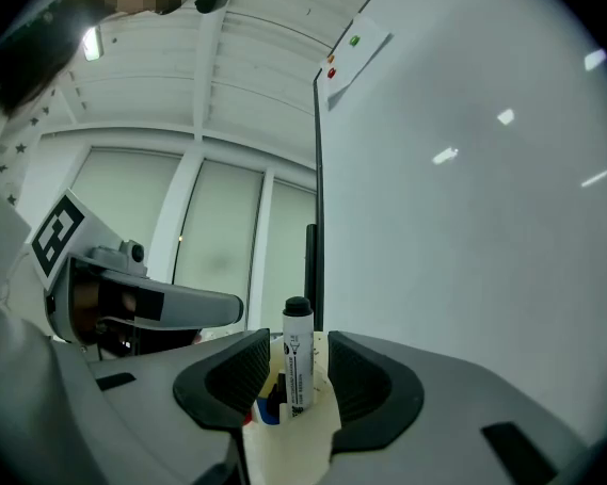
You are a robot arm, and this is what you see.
- which is deeper the point at (287, 239) or the point at (173, 223)
Return JSON.
- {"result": "point at (287, 239)"}
- which is deeper the point at (260, 109) or the point at (259, 207)
Return JSON.
- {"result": "point at (259, 207)"}
- Tell me how far into the scene the point at (230, 148) sits, measured from the camera. Measure in meters. Round it. Return JSON.
- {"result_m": 1.6}
- Where along the depth axis is the point at (282, 147), counting from the camera in meters? Round it. Return JSON.
- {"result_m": 1.7}
- If I'm looking through this camera, how far away is the point at (289, 142) in meters? Round it. Return JSON.
- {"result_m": 1.7}
